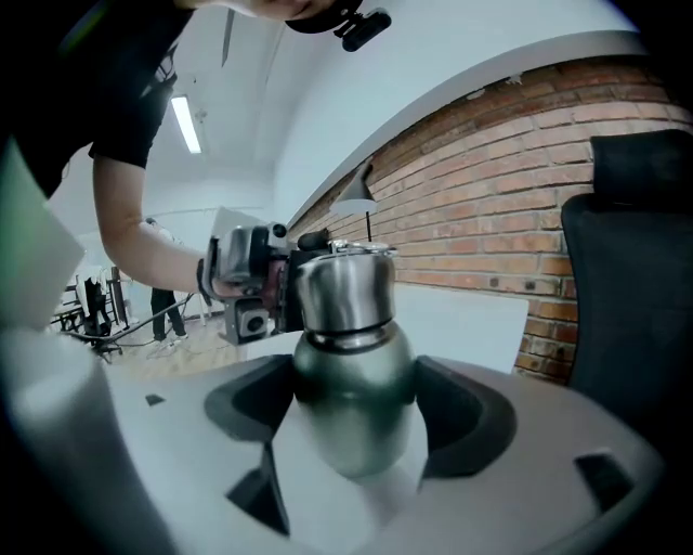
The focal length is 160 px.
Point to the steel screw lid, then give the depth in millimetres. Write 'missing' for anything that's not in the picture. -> 344,287, 81 mm
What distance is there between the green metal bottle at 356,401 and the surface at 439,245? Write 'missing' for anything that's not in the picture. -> about 606 mm
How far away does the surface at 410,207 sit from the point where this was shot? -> about 646 mm
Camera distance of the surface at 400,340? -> about 90 mm
